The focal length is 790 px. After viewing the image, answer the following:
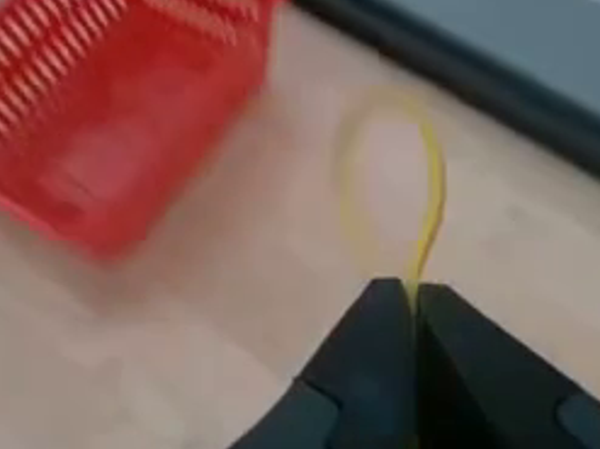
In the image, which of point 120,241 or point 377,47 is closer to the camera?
point 120,241

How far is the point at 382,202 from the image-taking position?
356 mm

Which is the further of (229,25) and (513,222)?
(229,25)

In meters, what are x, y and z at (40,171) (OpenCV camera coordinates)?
(-0.122, -0.026, 0.377)

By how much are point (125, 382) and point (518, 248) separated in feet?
0.57

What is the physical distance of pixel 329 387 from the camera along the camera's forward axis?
7.4 centimetres

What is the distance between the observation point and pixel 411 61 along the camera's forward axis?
38.1 cm

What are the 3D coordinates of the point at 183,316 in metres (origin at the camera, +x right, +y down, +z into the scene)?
(-0.049, 0.039, 0.339)

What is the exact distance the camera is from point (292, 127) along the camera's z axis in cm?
37.8

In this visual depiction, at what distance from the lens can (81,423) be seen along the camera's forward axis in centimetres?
32.2

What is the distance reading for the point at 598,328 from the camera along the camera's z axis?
32.0cm

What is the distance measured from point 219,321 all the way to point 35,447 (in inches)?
3.38

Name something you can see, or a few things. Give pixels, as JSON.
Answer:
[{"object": "yellow rubber band", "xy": [394, 192]}]

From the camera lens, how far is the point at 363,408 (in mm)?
69

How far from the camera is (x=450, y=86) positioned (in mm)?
375

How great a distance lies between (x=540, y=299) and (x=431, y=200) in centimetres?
6.5

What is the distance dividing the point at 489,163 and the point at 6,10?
9.09 inches

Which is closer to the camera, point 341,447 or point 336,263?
point 341,447
